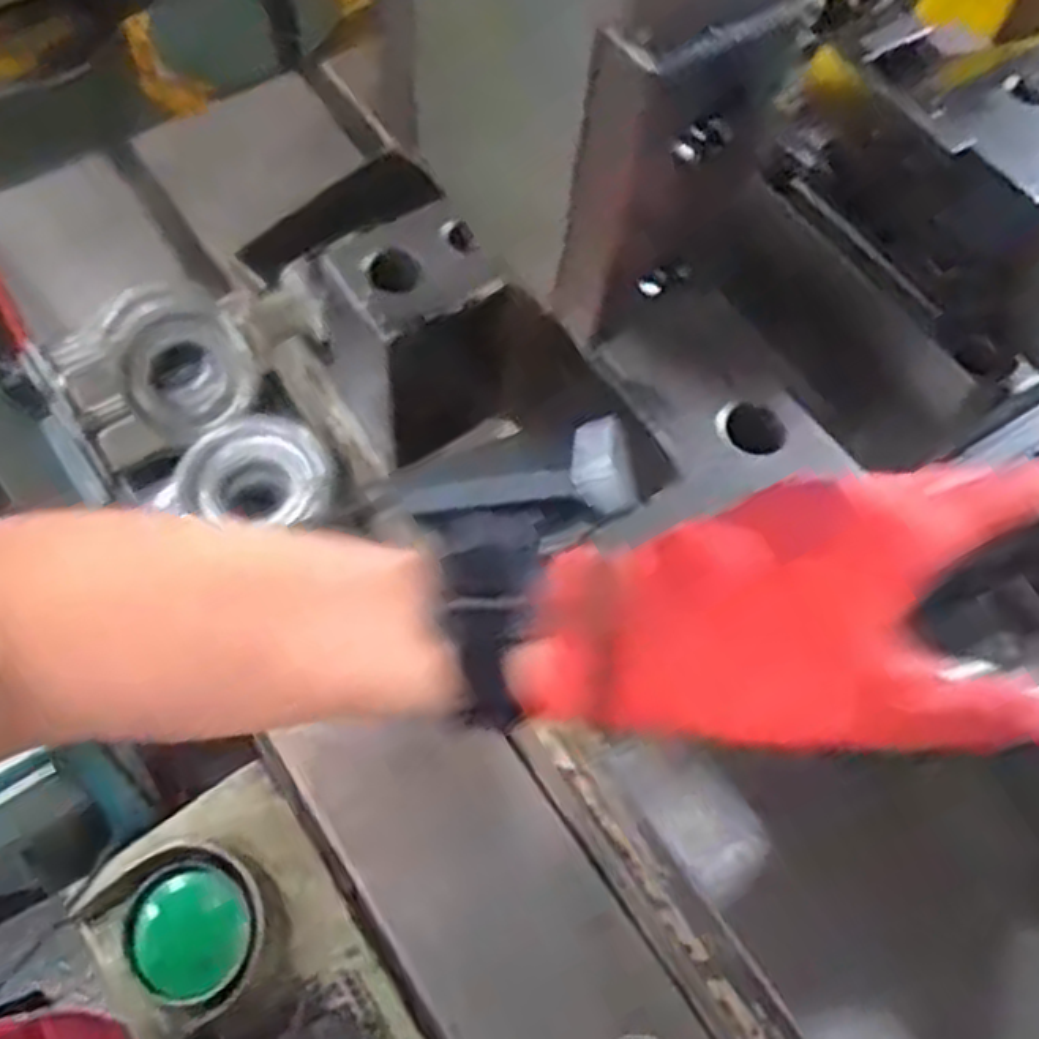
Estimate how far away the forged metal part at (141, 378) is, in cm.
69.2
